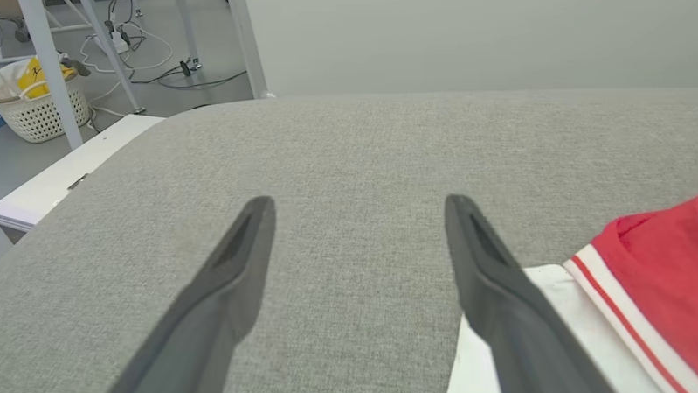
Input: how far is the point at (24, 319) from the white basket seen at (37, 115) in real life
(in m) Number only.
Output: 1.219
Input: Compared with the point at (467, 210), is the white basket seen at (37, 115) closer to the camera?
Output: Nope.
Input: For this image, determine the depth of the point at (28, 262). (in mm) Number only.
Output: 291
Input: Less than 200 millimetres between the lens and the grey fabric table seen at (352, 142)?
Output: Nope.
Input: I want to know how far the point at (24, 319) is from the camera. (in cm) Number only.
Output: 24.5
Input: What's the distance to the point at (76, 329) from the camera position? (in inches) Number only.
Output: 9.1
